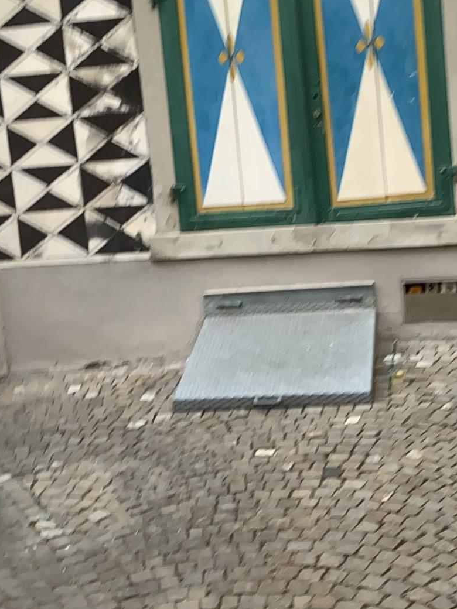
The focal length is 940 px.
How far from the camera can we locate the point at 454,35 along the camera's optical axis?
4.81 m

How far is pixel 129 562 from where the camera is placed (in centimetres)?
327

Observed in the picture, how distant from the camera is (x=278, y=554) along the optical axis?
319 cm

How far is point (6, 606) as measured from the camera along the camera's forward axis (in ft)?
10.00

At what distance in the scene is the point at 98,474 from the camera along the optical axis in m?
4.04

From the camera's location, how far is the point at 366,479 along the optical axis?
11.9 feet

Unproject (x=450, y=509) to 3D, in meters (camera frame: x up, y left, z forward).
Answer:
(-0.71, -0.77, 3.28)

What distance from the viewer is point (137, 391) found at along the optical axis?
5.06m

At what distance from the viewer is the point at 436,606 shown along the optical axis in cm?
274

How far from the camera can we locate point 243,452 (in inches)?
159
